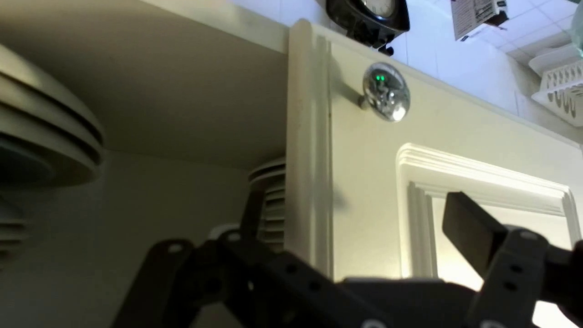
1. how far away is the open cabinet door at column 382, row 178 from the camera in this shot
17.0 cm
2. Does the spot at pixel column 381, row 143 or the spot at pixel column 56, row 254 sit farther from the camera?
The spot at pixel column 56, row 254
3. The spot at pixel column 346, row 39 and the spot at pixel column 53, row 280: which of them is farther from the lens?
The spot at pixel column 53, row 280
